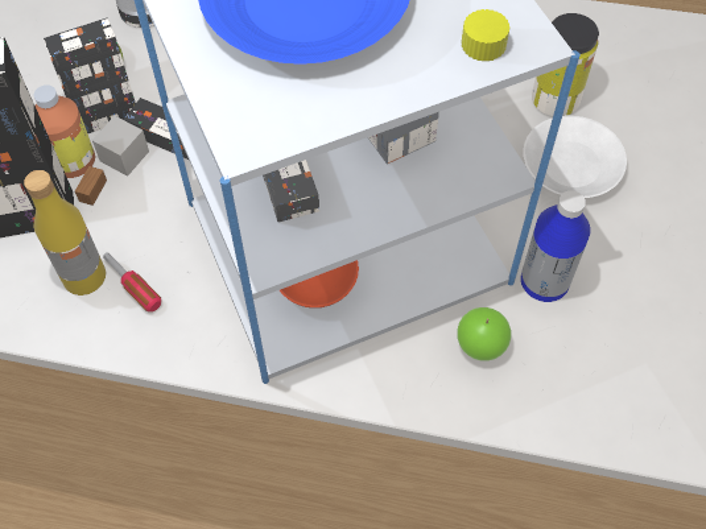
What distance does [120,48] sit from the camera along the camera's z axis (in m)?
1.459

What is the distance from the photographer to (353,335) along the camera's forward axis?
4.123 ft

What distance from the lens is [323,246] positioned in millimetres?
1068

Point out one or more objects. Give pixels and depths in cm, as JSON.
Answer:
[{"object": "screwdriver", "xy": [136, 286], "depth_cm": 127.8}, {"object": "block", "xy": [90, 185], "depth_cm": 135.5}, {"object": "jar", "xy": [581, 41], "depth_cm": 131.8}, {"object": "cap", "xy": [484, 34], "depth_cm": 89.5}]

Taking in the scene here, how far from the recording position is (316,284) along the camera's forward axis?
128.9cm

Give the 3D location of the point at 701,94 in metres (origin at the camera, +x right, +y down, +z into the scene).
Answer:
(0.519, -0.254, 1.464)

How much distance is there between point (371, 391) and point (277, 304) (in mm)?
168

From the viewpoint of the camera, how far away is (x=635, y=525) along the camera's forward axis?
5.877ft

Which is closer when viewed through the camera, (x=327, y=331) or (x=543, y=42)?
(x=543, y=42)

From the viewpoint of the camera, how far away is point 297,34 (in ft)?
3.033

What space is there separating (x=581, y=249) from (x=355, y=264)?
28.6 cm

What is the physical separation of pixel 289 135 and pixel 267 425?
3.616 feet

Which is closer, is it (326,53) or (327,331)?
(326,53)

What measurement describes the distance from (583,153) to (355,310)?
0.416m

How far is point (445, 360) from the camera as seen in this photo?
1254 millimetres

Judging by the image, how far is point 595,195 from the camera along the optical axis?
4.420 feet

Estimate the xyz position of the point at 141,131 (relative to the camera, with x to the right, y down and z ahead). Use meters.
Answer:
(-0.301, -0.190, 1.371)
